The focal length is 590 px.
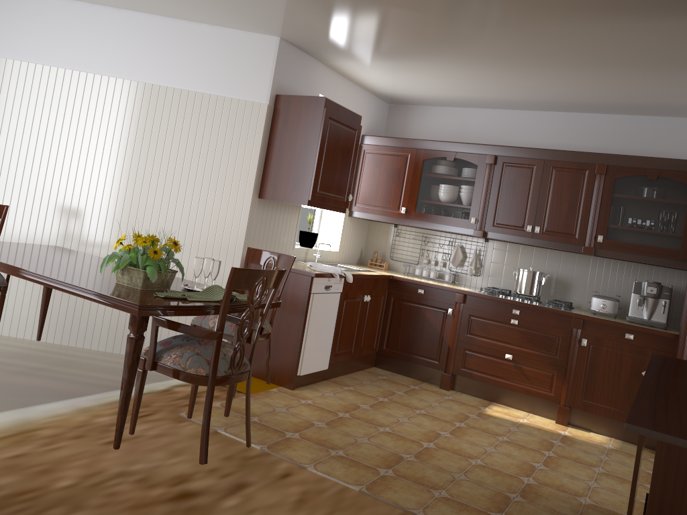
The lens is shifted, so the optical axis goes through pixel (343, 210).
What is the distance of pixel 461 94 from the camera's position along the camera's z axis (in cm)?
511

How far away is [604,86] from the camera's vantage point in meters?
4.20

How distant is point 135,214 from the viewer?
4.26 metres

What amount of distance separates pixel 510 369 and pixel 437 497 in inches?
79.1

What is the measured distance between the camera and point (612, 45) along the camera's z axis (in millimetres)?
3430

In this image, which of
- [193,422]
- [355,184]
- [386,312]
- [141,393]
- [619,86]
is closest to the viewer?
[141,393]

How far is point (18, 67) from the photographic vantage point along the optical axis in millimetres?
4246

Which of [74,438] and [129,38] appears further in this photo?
[129,38]

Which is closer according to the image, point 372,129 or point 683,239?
point 683,239

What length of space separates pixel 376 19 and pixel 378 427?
248 centimetres

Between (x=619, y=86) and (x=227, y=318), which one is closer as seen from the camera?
(x=227, y=318)

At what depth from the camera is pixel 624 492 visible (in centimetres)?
317

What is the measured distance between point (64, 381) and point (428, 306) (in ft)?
9.08

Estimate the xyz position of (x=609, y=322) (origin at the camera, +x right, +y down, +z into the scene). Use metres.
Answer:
(1.89, 0.80, 4.20)

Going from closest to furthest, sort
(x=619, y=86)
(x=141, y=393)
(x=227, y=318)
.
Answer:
(x=141, y=393) → (x=227, y=318) → (x=619, y=86)

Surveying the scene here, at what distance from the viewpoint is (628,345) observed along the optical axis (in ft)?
13.7

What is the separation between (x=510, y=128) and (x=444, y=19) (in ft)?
6.96

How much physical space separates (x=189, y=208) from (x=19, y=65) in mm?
1587

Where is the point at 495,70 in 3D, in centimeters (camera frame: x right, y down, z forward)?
(109, -101, 426)

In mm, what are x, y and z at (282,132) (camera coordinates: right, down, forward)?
(-442, -565, 4316)

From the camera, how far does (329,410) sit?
3.72 m

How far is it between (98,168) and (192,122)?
742mm

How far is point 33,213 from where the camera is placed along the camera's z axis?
423 cm
